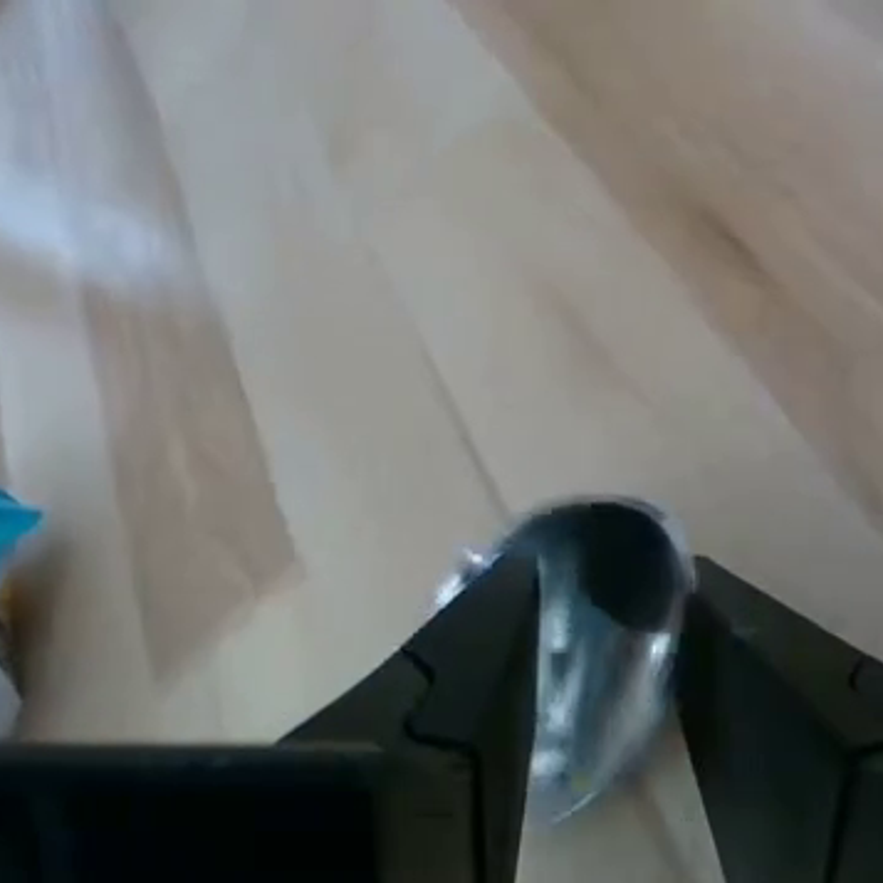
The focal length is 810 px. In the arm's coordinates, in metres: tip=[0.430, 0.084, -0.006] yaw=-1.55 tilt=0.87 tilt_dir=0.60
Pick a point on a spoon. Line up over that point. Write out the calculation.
Spoon: pixel (589, 629)
Going straight down, the gripper lands at: (610, 583)
Error right in the image ≈ -0.001 m
Error up in the image ≈ -0.007 m
Image right, in the arm's axes = (cos(yaw), sin(yaw)) = (cos(-1.55), sin(-1.55)) = (0.021, -1.000)
Image up, in the arm's axes = (-sin(yaw), cos(yaw)) = (1.000, 0.021)
Move = error right × image right + error up × image up = -0.001 × (0.021, -1.000) + (-0.007) × (1.000, 0.021) = (-0.007, 0.001) m
New position = tip + move = (0.430, 0.084) + (-0.007, 0.001) = (0.423, 0.085) m
Length of the move = √((-0.007)² + 0.001²) = 0.007 m
Lined up to begin with (within 0.02 m)? 0.007 < 0.02, so yes
